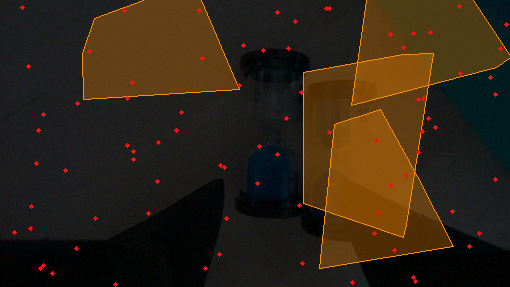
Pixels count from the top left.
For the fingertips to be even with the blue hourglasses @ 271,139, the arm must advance 7.1 cm.
